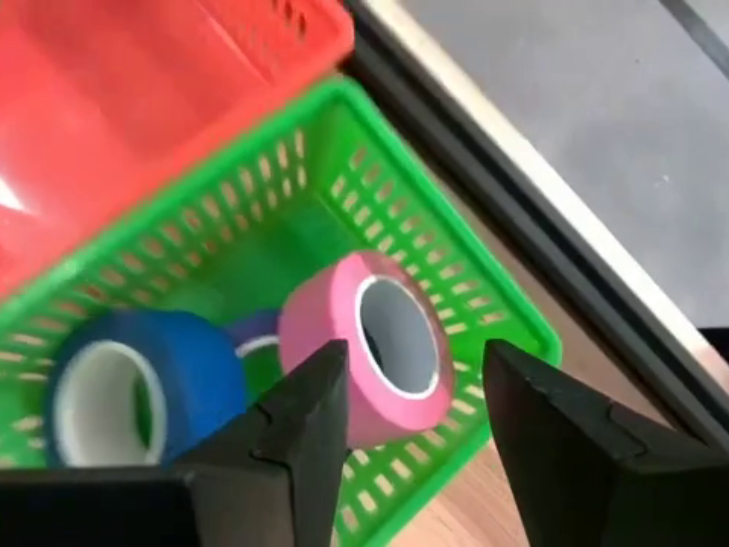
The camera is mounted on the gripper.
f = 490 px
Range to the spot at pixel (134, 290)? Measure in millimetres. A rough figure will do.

From where the picture was taken, the spot at pixel (134, 290) is about 162 mm away.

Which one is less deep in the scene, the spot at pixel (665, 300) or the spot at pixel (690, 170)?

The spot at pixel (665, 300) and the spot at pixel (690, 170) differ in depth, and the closer of them is the spot at pixel (665, 300).

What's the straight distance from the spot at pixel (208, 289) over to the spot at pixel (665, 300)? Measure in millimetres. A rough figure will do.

The Euclidean distance from the spot at pixel (208, 289) to the spot at pixel (665, 300) measures 192 mm.

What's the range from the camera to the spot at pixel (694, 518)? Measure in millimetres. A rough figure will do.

The spot at pixel (694, 518) is at a depth of 45 mm.

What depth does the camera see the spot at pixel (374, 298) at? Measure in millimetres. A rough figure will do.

From where the picture was taken, the spot at pixel (374, 298) is about 152 mm away.

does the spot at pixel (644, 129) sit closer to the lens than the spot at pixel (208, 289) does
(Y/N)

N

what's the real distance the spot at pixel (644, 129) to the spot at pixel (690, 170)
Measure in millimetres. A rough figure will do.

Taking depth into account, the spot at pixel (644, 129) and the spot at pixel (690, 170) are 153 mm apart.

